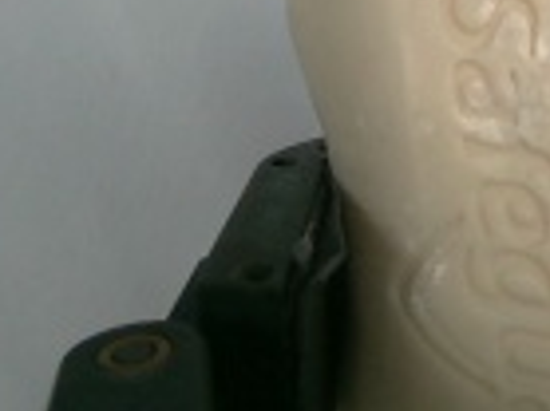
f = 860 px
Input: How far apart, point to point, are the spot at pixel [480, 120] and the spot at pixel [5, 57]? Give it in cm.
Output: 15.5 cm.
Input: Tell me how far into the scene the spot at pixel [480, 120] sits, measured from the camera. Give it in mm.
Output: 67 mm.
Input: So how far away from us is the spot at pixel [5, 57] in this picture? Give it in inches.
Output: 7.9 in.
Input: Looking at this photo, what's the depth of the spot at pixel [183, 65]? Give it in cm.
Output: 19.6 cm.
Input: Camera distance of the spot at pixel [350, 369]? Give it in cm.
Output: 7.9 cm.
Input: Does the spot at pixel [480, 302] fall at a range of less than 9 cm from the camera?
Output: Yes.
